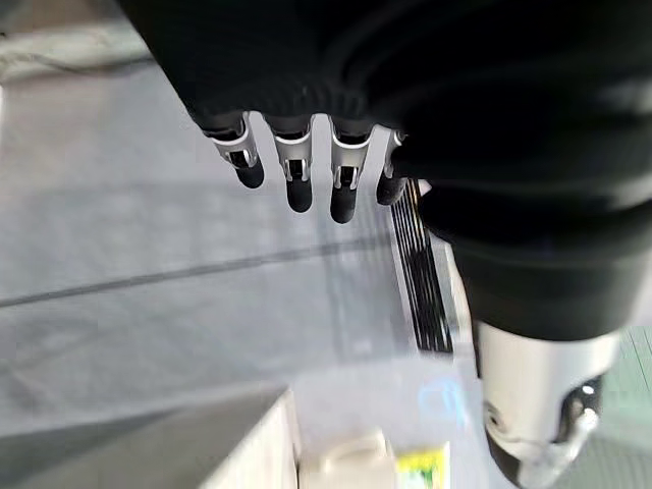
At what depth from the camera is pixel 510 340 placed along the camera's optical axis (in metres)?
0.101

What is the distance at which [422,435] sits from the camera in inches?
16.10

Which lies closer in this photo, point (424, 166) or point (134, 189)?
point (424, 166)

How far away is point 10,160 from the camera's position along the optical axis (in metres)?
0.614

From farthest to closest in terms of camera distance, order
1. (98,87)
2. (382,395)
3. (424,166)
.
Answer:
(98,87)
(382,395)
(424,166)

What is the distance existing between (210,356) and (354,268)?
24.8 cm

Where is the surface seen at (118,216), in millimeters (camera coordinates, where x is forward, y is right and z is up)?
(551, -370, 84)

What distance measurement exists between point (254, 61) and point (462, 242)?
0.195 feet

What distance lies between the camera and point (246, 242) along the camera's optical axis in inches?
19.95

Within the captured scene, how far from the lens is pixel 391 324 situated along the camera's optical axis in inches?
17.60

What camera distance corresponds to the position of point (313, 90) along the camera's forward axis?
0.238 feet

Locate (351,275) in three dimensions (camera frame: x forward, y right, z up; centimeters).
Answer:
(47.1, 2.8, -1.6)

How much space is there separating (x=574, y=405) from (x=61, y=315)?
0.667 meters

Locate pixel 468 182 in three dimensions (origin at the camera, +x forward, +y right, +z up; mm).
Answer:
(62, 26, 16)

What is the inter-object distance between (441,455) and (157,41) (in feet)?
1.554

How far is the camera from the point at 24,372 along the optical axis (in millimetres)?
505

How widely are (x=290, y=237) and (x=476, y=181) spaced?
1.471 feet

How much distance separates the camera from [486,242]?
0.070m

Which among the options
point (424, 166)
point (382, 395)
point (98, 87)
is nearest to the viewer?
point (424, 166)

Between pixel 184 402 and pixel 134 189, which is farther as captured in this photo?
pixel 134 189

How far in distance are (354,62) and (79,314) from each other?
0.626 meters

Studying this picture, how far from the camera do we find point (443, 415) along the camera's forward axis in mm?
412

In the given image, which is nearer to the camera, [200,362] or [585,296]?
[585,296]
